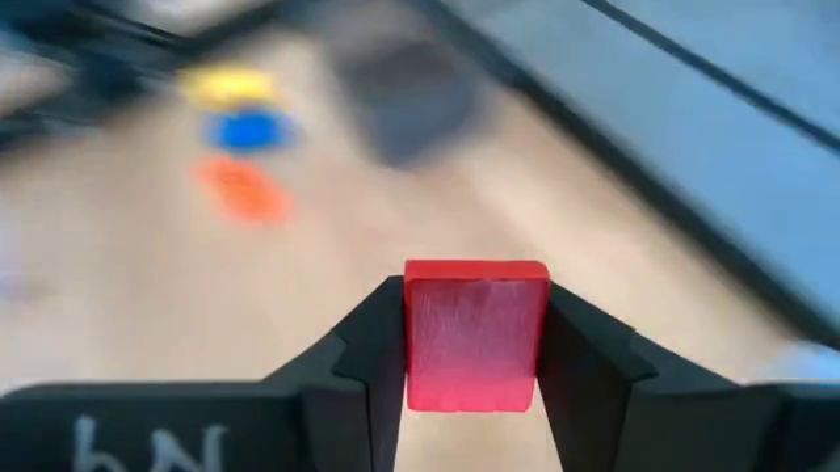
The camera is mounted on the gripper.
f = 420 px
| the red block at (475,333) est. width (inches) | 1 |
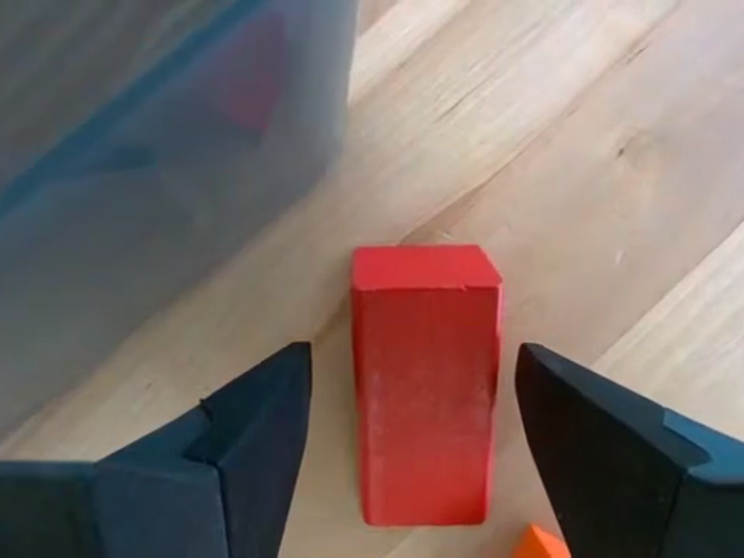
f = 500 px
| the small red plastic brick at (425,380) est. width (inches) | 1 |
